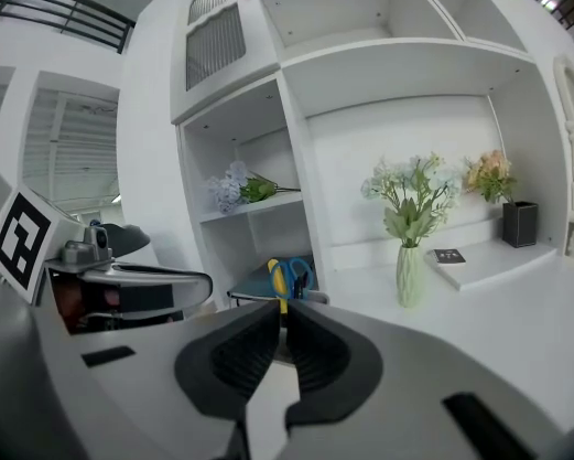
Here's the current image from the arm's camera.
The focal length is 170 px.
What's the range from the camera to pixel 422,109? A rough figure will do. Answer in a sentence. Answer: Pixel 422,109 is at a depth of 0.36 m.
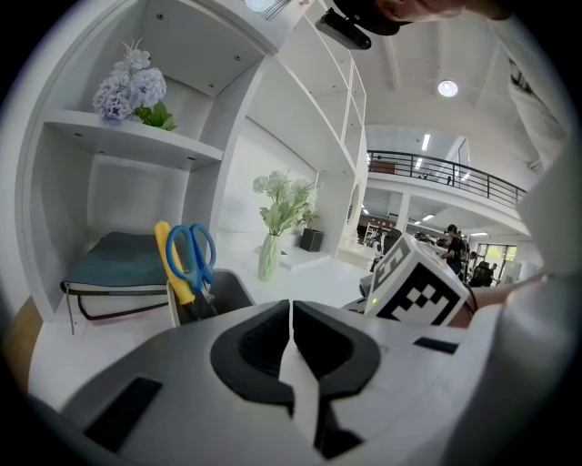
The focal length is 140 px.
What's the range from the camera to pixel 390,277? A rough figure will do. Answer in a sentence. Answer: Pixel 390,277 is at a depth of 0.09 m.
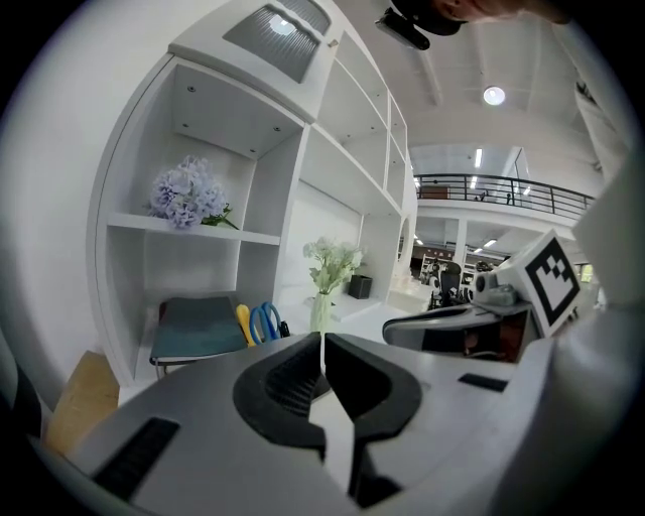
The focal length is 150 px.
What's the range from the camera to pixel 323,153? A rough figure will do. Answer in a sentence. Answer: Pixel 323,153 is at a depth of 0.36 m.
